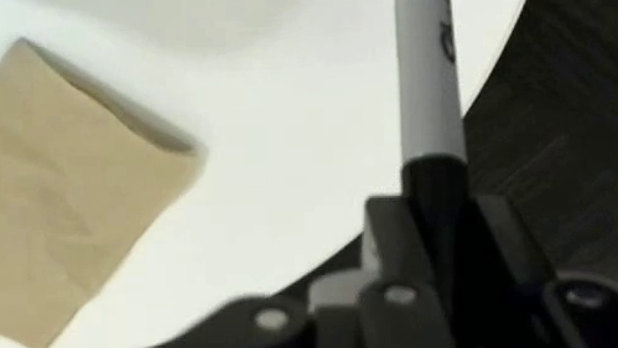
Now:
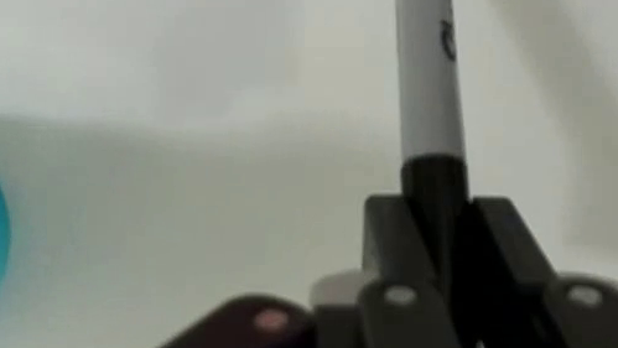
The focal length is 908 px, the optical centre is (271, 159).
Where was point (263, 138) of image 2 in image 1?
out of view
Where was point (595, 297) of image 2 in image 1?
on the gripper
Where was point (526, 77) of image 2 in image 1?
out of view
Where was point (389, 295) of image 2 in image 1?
on the gripper
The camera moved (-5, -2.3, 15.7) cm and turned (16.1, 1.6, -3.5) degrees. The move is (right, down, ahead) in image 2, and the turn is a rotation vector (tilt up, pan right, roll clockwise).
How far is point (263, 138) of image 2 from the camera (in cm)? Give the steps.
In image 1: out of view, so can't triangulate
Estimated depth ~ 22.7 cm
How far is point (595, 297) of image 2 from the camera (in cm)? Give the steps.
In image 1: it moves with the camera, so can't triangulate
Estimated depth ~ 12.7 cm
